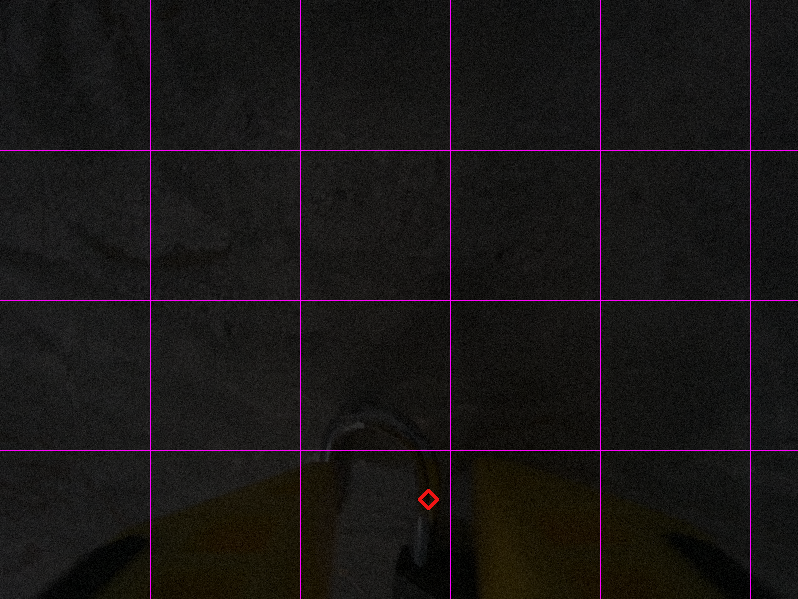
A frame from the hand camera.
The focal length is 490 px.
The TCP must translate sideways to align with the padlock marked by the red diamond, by 4 mm to the right.
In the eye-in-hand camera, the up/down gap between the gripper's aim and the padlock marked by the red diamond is 4 mm down.
